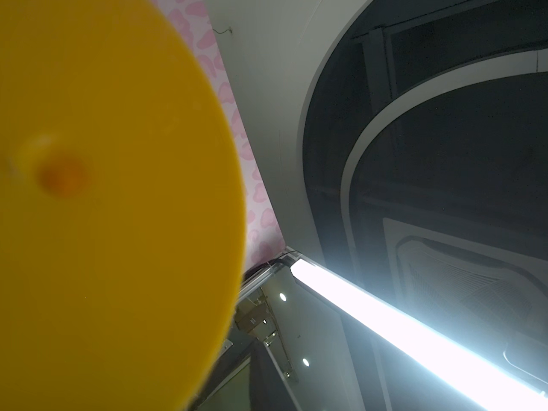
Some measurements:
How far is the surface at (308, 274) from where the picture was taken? 80.4 centimeters
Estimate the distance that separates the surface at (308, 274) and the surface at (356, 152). 143.7 centimeters
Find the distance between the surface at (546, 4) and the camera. 162.9 centimeters
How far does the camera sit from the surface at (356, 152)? 207.3 centimeters
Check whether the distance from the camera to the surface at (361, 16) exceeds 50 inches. yep
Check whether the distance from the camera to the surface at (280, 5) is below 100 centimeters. nope
